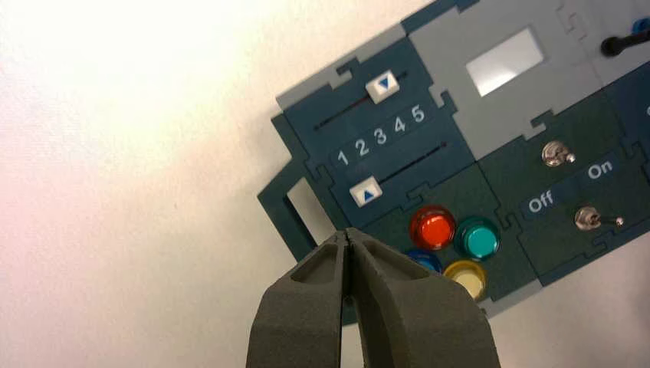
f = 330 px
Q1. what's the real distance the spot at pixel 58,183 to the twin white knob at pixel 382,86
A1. About 32.3 cm, straight-line.

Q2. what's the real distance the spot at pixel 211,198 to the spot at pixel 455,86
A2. About 23.7 cm, straight-line.

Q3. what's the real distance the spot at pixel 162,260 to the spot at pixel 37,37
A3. About 23.7 cm, straight-line.

